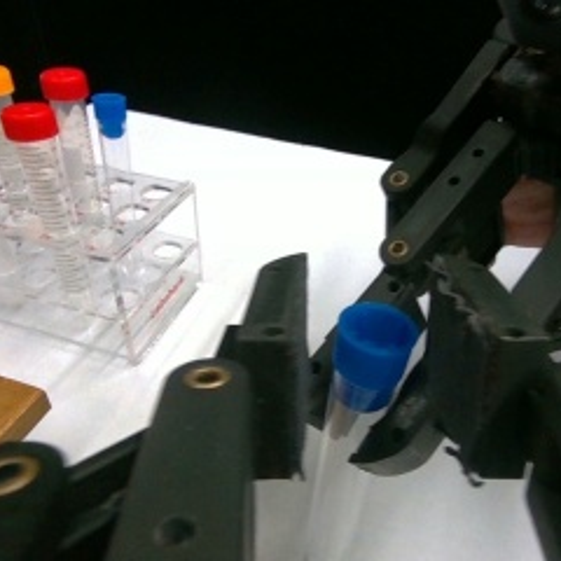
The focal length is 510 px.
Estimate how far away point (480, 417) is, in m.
0.075
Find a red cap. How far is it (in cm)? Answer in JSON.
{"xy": [29, 120], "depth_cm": 20.9}
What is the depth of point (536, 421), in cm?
7.1
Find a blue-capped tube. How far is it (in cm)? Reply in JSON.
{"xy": [375, 328], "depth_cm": 10.5}
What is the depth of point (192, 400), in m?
0.064
